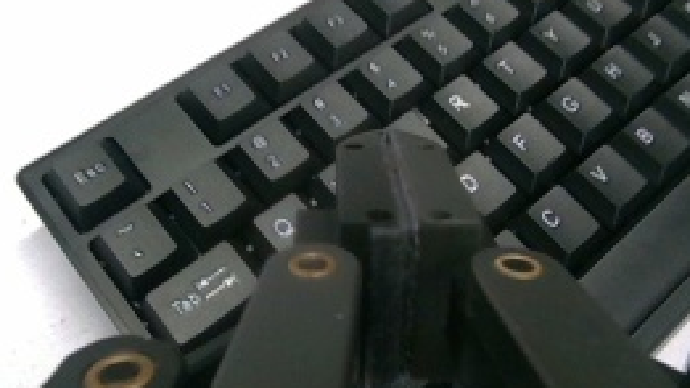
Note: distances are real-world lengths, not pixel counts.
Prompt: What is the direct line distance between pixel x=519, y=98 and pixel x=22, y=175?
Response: 12.4 cm

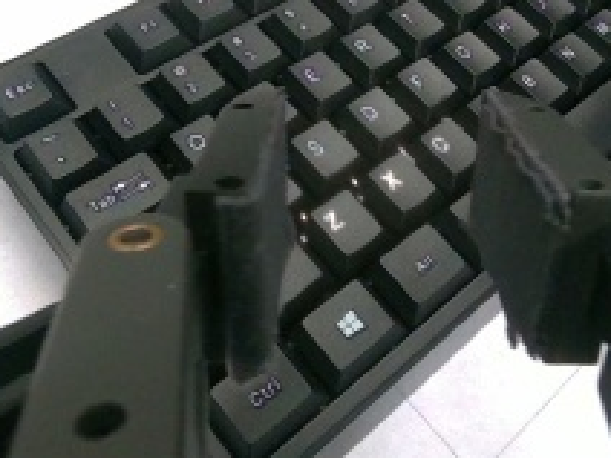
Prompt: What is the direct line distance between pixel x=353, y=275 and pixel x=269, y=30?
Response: 7.9 cm

